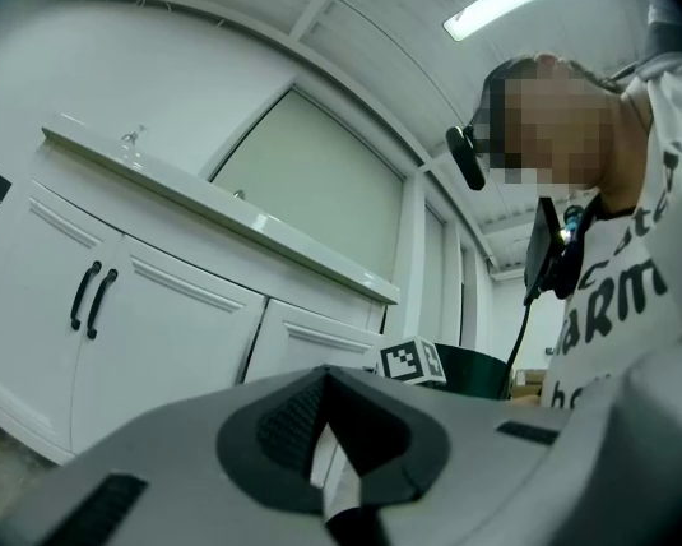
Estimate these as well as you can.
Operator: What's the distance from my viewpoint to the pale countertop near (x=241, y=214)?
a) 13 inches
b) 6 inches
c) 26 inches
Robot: a) 13 inches
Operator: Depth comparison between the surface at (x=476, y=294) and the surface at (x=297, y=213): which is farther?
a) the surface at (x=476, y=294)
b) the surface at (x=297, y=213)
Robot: a) the surface at (x=476, y=294)
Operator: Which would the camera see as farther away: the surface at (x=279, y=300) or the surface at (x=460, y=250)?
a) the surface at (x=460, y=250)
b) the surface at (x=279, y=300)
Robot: a) the surface at (x=460, y=250)
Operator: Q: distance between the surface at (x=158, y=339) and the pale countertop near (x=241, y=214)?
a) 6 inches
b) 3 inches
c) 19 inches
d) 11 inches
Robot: d) 11 inches
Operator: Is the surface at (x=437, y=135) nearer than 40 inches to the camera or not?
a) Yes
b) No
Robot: b) No
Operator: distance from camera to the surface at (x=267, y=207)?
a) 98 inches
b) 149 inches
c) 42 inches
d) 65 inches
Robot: c) 42 inches
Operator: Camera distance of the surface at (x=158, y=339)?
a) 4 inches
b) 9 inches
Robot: b) 9 inches
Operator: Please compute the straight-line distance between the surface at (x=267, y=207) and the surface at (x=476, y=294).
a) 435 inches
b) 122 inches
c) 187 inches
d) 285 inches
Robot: b) 122 inches
